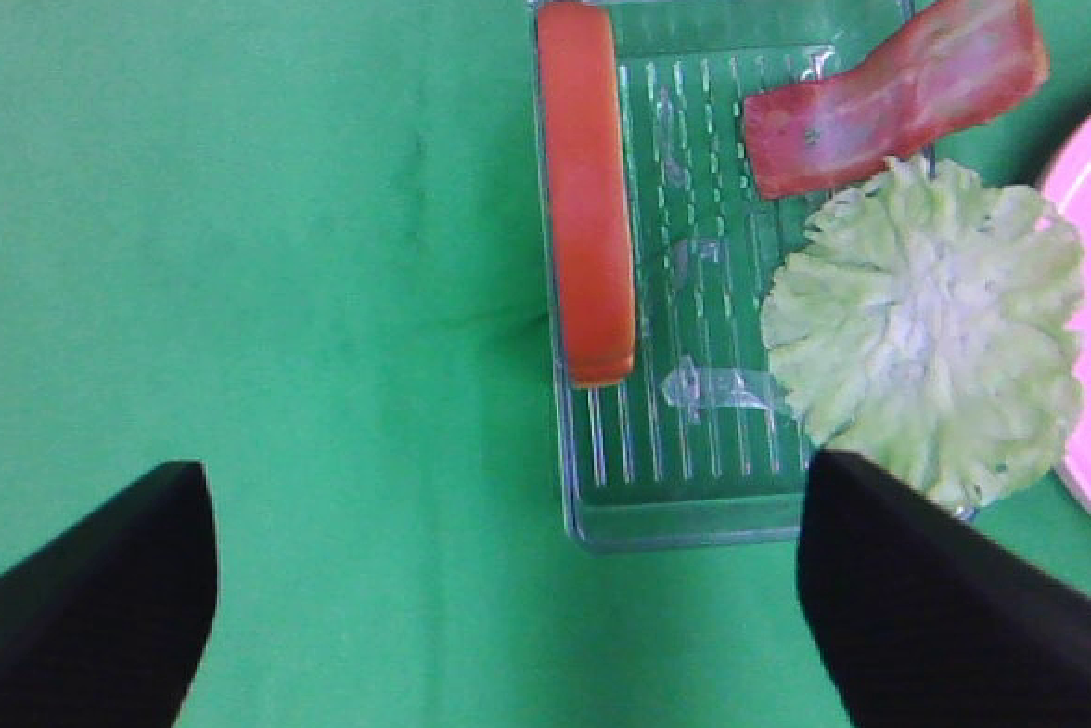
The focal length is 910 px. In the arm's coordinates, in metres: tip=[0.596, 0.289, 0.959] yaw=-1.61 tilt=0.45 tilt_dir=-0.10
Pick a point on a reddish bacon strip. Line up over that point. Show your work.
Reddish bacon strip: at (897, 84)
Going straight down, the gripper lands at: (473, 414)
Offset right in the picture ≈ 0.144 m
Offset up in the picture ≈ 0.119 m
Picture right, in the arm's axes = (cos(yaw), sin(yaw)) = (cos(-1.61), sin(-1.61)) = (-0.039, -0.999)
Picture up, in the arm's axes = (-sin(yaw), cos(yaw)) = (0.999, -0.039)
Move = offset right · picture right + offset up · picture up = 0.144 · (-0.039, -0.999) + 0.119 · (0.999, -0.039) = (0.113, -0.148) m
New position = tip + move = (0.596, 0.289) + (0.113, -0.148) = (0.709, 0.141) m
Length of the move = √(0.113² + (-0.148)²) = 0.186 m
Lined up before moving (within 0.02 m)? 0.186 ≥ 0.02, so no
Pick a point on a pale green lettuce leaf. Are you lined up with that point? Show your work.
Pale green lettuce leaf: at (926, 324)
Going straight down, the gripper lands at: (473, 414)
Offset right in the picture ≈ 0.152 m
Offset up in the picture ≈ 0.035 m
Picture right, in the arm's axes = (cos(yaw), sin(yaw)) = (cos(-1.61), sin(-1.61)) = (-0.039, -0.999)
Picture up, in the arm's axes = (-sin(yaw), cos(yaw)) = (0.999, -0.039)
Move = offset right · picture right + offset up · picture up = 0.152 · (-0.039, -0.999) + 0.035 · (0.999, -0.039) = (0.029, -0.153) m
New position = tip + move = (0.596, 0.289) + (0.029, -0.153) = (0.625, 0.136) m
Length of the move = √(0.029² + (-0.153)²) = 0.156 m
Lined up (within 0.02 m)? 0.156 ≥ 0.02, so no
